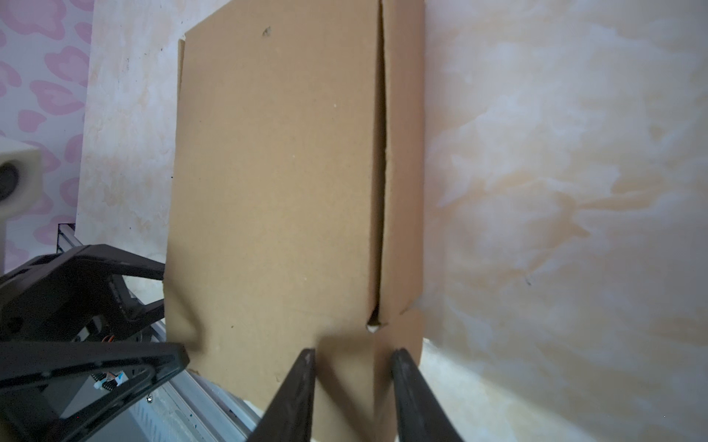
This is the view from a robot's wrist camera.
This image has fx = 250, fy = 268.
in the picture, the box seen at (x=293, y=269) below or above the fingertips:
Above.
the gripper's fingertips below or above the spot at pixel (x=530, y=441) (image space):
Above.
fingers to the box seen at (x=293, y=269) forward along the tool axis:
24 millimeters.
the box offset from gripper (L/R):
Left by 23 millimeters.
